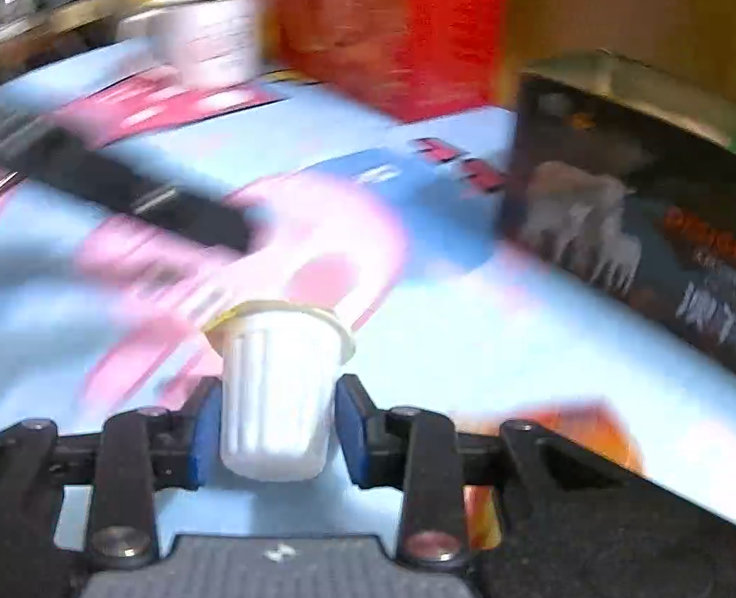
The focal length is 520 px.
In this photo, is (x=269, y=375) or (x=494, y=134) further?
(x=494, y=134)

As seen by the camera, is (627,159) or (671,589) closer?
(671,589)

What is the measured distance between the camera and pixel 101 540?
55 millimetres

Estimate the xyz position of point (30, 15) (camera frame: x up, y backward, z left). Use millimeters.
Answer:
(434, -601, 500)

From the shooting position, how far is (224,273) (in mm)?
223

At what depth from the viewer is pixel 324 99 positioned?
38.7cm

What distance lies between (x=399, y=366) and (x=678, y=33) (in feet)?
1.138

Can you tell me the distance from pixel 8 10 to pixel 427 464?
860 mm

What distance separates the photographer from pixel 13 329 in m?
0.193

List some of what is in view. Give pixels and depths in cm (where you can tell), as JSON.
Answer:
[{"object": "cartoon tablecloth", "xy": [468, 349], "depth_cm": 19.3}, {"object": "orange packet", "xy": [572, 437]}, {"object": "blurred dark bar", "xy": [62, 163]}, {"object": "small white ribbed snack cup", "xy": [276, 377], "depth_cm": 12.2}]

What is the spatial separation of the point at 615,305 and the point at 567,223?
4.2 cm

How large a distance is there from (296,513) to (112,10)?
77.1 centimetres

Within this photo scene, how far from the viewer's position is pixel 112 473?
0.228ft

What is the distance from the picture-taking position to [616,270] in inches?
8.36

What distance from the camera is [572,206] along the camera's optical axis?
0.713 ft

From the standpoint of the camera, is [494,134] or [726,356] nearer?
[726,356]

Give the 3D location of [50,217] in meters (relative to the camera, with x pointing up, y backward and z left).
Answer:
(0.045, -0.259, 0.179)

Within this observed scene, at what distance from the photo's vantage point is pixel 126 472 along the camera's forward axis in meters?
0.070
